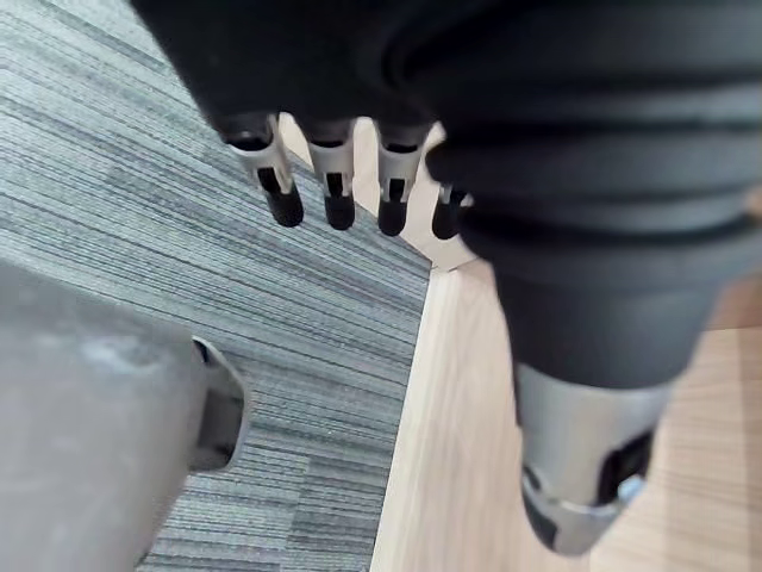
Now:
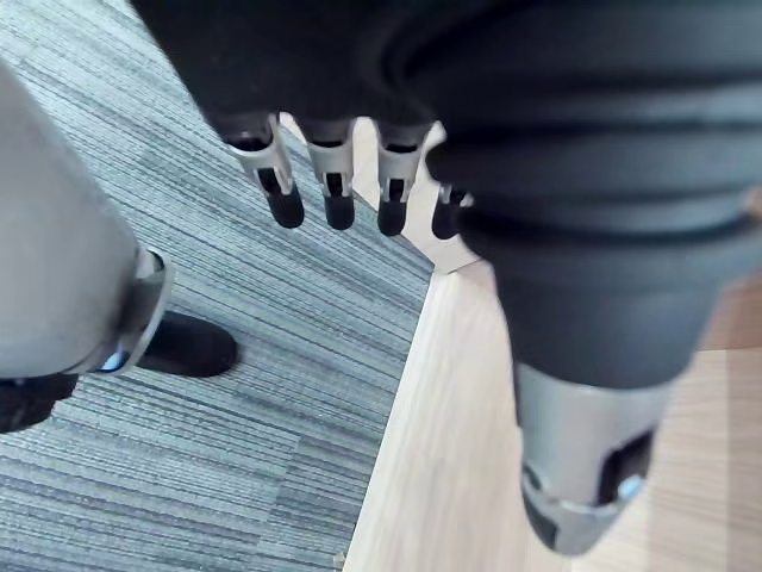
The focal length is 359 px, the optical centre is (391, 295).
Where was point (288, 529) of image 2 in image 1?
[308, 554]
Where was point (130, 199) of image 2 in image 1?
[100, 224]
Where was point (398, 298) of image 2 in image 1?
[397, 300]
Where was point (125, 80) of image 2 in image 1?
[80, 89]
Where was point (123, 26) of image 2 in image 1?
[70, 27]
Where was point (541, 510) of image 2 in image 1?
on the gripper
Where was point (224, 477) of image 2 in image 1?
[235, 509]
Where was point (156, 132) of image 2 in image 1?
[120, 145]
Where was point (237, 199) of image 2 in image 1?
[218, 212]
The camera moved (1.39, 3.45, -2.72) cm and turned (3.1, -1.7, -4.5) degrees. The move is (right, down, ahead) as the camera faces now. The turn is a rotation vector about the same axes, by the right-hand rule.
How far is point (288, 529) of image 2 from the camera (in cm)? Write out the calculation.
In image 1: (308, 554)
Lens distortion: small
With the camera's turn undone = (308, 554) rotated by (-3.1, 1.7, 4.5) degrees = (294, 575)
Disparity in y = 575 - 529 = 46 px
Pixels from centre = 575 - 295 = 280 px
Depth = (focal length * move down - pixels from centre * move ahead) / disparity = (359 * 3.45 - 280 * (-2.72)) / 46 = (1238.55 - (-761.6)) / 46 = 2000.15 / 46 = 43.5 cm
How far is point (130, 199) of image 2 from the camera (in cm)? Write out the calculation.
In image 1: (100, 224)
Lens distortion: small
With the camera's turn undone = (100, 224) rotated by (-3.1, 1.7, 4.5) degrees = (126, 224)
Disparity in y = 224 - 199 = 25 px
Pixels from centre = 224 - 295 = -71 px
Depth = (focal length * move down - pixels from centre * move ahead) / disparity = (359 * 3.45 - (-71) * (-2.72)) / 25 = (1238.55 - 193.12) / 25 = 1045.43 / 25 = 41.8 cm
